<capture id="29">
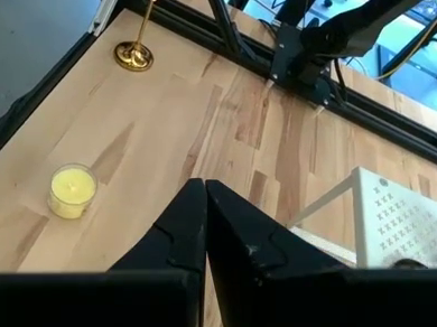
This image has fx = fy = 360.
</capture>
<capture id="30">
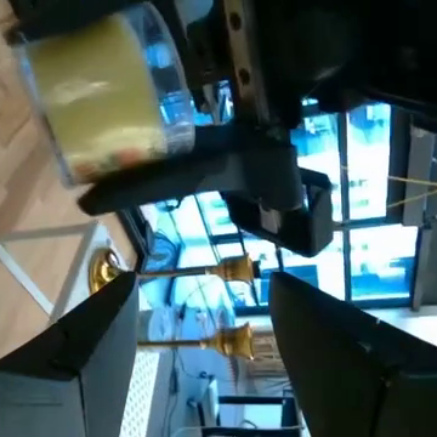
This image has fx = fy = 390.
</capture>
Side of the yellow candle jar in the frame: left.
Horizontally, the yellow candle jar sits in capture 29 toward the left.
